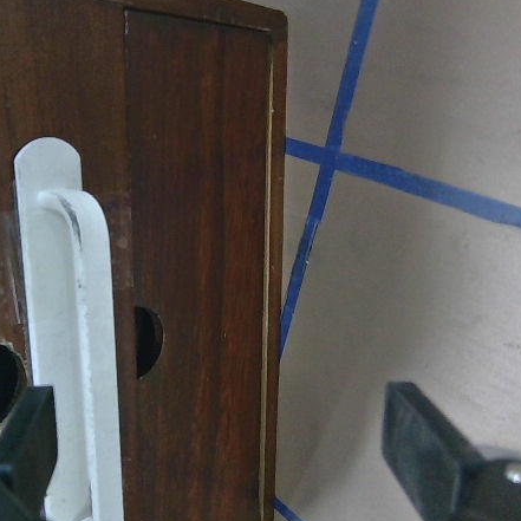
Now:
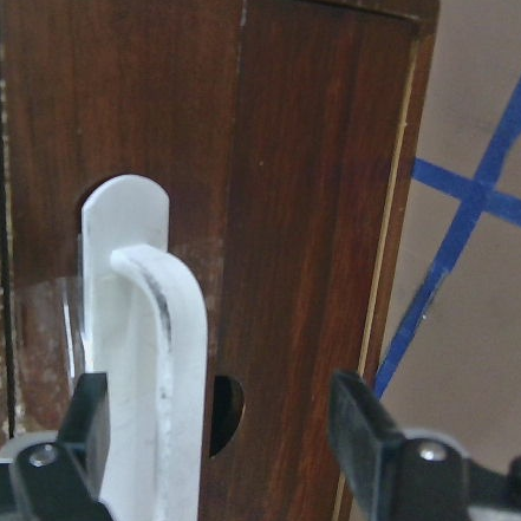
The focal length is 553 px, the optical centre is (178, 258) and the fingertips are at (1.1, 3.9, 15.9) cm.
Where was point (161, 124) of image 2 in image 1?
[70, 103]
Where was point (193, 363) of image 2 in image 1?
[99, 262]
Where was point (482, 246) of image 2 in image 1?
[338, 197]
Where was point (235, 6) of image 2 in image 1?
[119, 20]
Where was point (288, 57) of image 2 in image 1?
[166, 57]
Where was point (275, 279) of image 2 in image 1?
[178, 229]
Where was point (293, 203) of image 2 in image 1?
[185, 169]
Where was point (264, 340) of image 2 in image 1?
[174, 281]
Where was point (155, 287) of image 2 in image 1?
[67, 206]
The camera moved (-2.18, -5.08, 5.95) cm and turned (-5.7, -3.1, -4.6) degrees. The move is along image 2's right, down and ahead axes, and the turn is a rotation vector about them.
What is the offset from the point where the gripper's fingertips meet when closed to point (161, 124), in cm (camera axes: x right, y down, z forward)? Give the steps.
Same point in image 1: (70, 103)
Lens distortion: small
Without the rotation = (70, 103) rotated by (5.7, 3.1, 4.6) degrees = (113, 36)
Parallax in y = 36 - 124 = -88 px
Pixels from centre = 36 - 258 = -222 px
Depth = (focal length · move down - pixels from centre · move ahead) / parallax = (553 · (-5.08) - (-222) · 5.95) / (-88) = (-2809.24 - (-1320.9)) / (-88) = -1488.34 / (-88) = 16.9 cm
Right of the camera = (x - centre x) · depth / focal length = (161 - 178) · 16.9 / 553 = -0.5 cm
Down from the camera = (y - centre y) · depth / focal length = (124 - 258) · 16.9 / 553 = -4.1 cm
From the fingertips = (right, down, depth) - fingertips = (-0.5, -4.1, 16.9) - (1.1, 3.9, 15.9) = (-1.6, -8.0, 1.0) cm
If I closed now, would that point be between the fingertips? no
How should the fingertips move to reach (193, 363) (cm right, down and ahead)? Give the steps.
Same point in image 1: (99, 262)
Lens distortion: small
Without the rotation = (99, 262) rotated by (5.7, 3.1, 4.6) degrees = (131, 202)
Parallax in y = 202 - 363 = -161 px
Pixels from centre = 202 - 258 = -56 px
Depth = (focal length · move down - pixels from centre · move ahead) / parallax = (553 · (-5.08) - (-56) · 5.95) / (-161) = (-2809.24 - (-333.2)) / (-161) = -2476.04 / (-161) = 15.4 cm
Right of the camera = (x - centre x) · depth / focal length = (193 - 178) · 15.4 / 553 = 0.4 cm
Down from the camera = (y - centre y) · depth / focal length = (363 - 258) · 15.4 / 553 = 2.9 cm
From the fingertips = (right, down, depth) - fingertips = (0.4, 2.9, 15.4) - (1.1, 3.9, 15.9) = (-0.7, -1.0, -0.5) cm
If I closed now, would that point be between the fingertips? maybe
